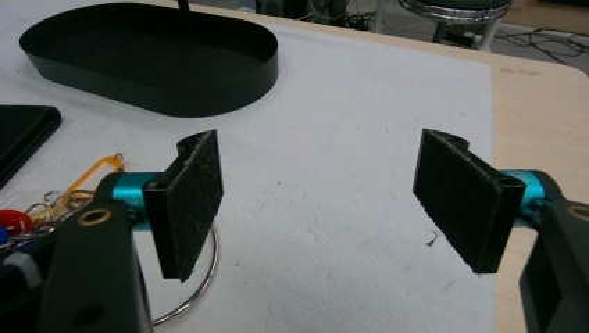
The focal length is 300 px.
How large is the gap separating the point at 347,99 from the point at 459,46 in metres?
1.87

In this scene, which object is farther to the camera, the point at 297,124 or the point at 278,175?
the point at 297,124

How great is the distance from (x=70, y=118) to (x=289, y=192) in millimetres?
219

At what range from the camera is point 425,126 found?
26.0cm

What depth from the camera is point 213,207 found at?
0.344 ft

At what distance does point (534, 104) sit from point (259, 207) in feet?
0.98

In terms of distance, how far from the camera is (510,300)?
16.1cm

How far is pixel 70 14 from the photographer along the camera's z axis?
0.38m

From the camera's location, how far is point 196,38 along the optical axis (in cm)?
38.0

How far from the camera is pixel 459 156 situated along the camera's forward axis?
0.09 meters

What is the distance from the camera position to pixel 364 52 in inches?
14.17

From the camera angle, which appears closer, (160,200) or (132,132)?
(160,200)

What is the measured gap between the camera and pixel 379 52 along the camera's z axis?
1.179 ft

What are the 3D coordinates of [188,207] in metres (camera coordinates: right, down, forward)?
(-0.030, 0.012, 0.084)

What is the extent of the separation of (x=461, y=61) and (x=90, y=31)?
18.54 inches

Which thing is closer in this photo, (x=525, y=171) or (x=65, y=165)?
(x=525, y=171)

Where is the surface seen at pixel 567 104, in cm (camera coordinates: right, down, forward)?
(27.6, -6.2, 30.4)

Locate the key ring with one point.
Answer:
(197,294)
